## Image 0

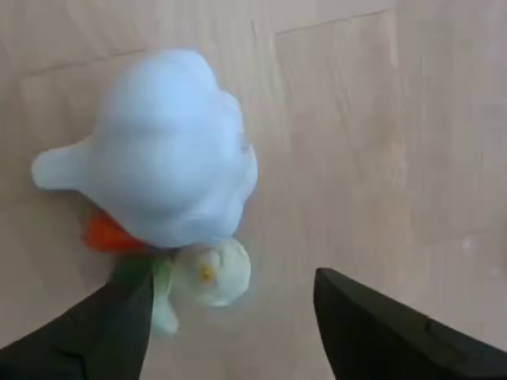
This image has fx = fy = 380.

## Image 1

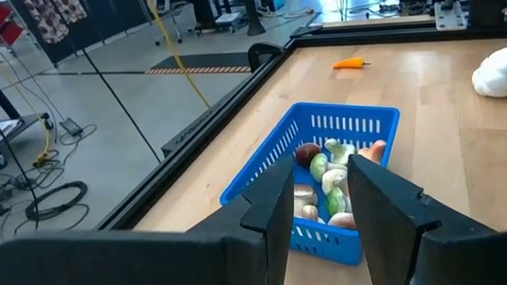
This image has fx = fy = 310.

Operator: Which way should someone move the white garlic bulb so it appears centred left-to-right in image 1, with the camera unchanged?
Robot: left
